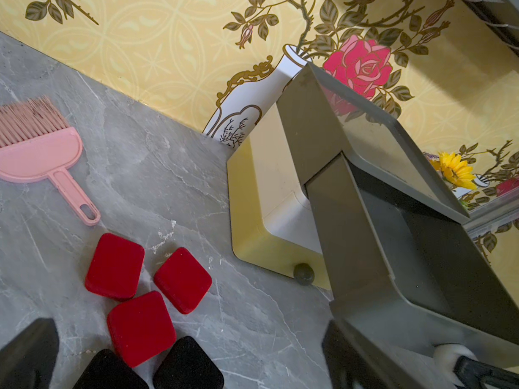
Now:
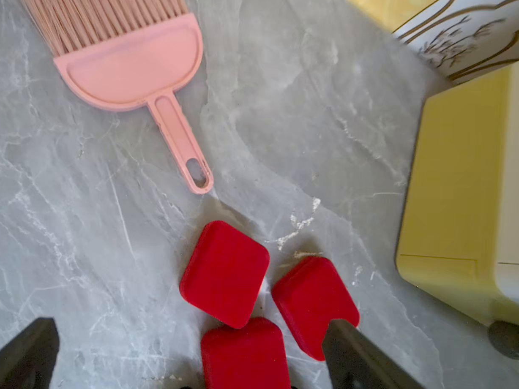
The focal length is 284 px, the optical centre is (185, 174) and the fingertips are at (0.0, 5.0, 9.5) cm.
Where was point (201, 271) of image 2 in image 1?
[98, 264]
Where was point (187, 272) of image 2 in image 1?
[88, 271]
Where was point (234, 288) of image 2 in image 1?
[122, 272]
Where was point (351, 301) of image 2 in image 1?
[208, 274]
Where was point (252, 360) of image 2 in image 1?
[142, 316]
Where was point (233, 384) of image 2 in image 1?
[132, 333]
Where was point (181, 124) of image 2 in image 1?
[74, 185]
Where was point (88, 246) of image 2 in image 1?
[10, 268]
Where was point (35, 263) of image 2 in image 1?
out of view
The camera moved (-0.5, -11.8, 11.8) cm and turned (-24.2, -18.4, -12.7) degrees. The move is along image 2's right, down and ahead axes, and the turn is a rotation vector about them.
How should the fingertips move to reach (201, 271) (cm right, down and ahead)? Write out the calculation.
Same point in image 1: (98, 264)
Lens distortion: small
Corrected for the turn = (98, 264) rotated by (24.2, 18.4, 12.7) degrees = (190, 130)
Shift in y = 130 - 271 = -141 px
Pixels from centre = 130 - 174 = -44 px
Depth = (focal length * move down - pixels from centre * move ahead) / shift = (284 * (-11.8) - (-44) * 11.8) / (-141) = (-3351.2 - (-519.2)) / (-141) = -2832 / (-141) = 20.1 cm
Right of the camera: about 1.1 cm
Down from the camera: about 6.4 cm
From the fingertips = (right, down, depth) - fingertips = (1.1, 6.4, 20.1) - (0.0, 5.0, 9.5) = (1.1, 1.4, 10.6) cm
Would closing now pinch that exact spot? no
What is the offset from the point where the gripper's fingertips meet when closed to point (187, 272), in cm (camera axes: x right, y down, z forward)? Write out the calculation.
Same point in image 1: (88, 271)
Lens distortion: small
Corrected for the turn = (88, 271) rotated by (24.2, 18.4, 12.7) degrees = (181, 134)
Shift in y = 134 - 272 = -138 px
Pixels from centre = 134 - 174 = -40 px
Depth = (focal length * move down - pixels from centre * move ahead) / shift = (284 * (-11.8) - (-40) * 11.8) / (-138) = (-3351.2 - (-472)) / (-138) = -2879.2 / (-138) = 20.9 cm
Right of the camera: about 0.1 cm
Down from the camera: about 6.7 cm
From the fingertips = (right, down, depth) - fingertips = (0.1, 6.7, 20.9) - (0.0, 5.0, 9.5) = (0.1, 1.7, 11.4) cm
Would closing now pinch that exact spot? no
